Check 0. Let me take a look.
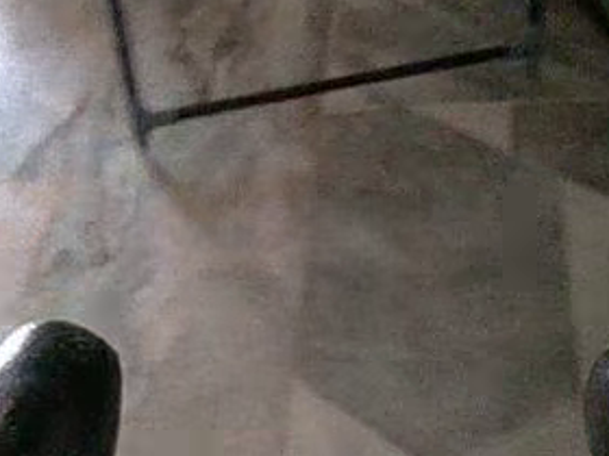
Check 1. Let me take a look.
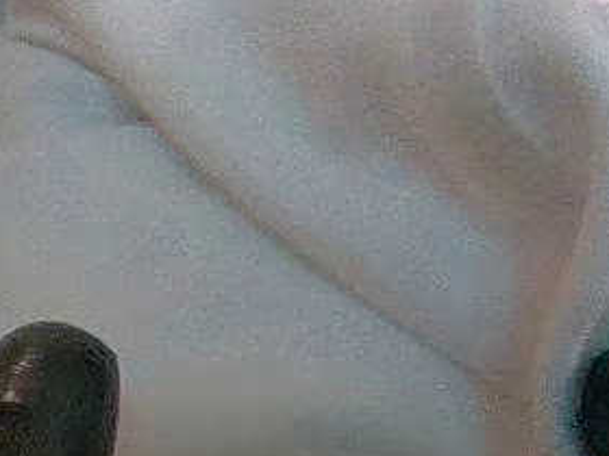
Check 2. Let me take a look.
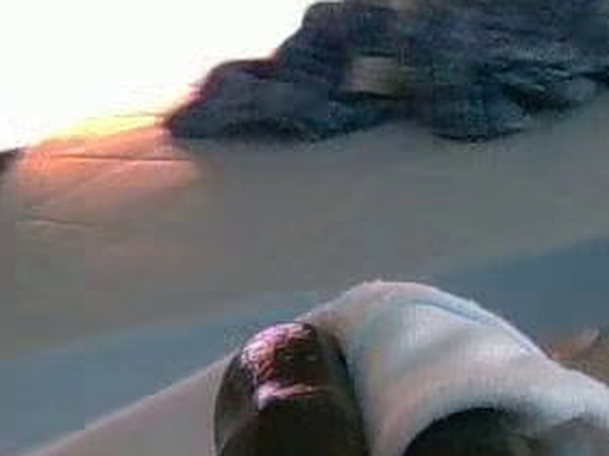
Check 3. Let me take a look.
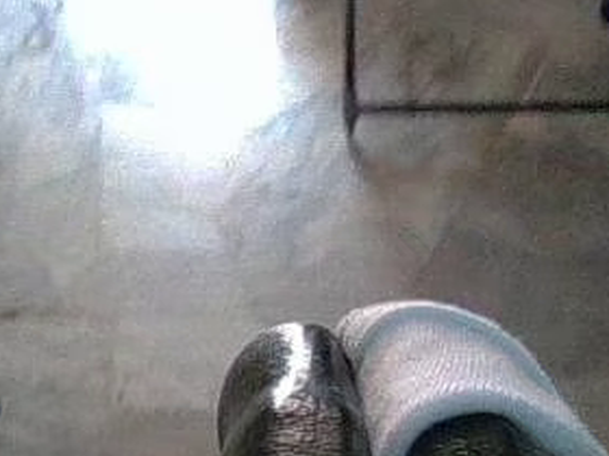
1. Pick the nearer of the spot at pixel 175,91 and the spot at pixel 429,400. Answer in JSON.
{"answer": "spot at pixel 429,400"}
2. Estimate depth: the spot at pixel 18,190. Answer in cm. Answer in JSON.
{"answer_cm": 127.5}
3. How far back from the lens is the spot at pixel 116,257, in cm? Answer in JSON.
{"answer_cm": 115.4}
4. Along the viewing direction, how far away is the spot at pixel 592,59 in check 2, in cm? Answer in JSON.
{"answer_cm": 53.0}
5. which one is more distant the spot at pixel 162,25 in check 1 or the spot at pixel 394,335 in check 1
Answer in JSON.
{"answer": "spot at pixel 162,25 in check 1"}
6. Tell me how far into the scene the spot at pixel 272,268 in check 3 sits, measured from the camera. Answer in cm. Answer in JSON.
{"answer_cm": 112.7}
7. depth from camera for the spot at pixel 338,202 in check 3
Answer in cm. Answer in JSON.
{"answer_cm": 122.7}
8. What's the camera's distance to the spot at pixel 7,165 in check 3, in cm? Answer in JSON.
{"answer_cm": 131.9}
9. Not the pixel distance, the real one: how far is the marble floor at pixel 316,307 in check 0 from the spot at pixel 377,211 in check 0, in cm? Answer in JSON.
{"answer_cm": 15.2}
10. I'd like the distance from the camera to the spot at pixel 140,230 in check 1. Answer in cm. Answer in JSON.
{"answer_cm": 13.0}
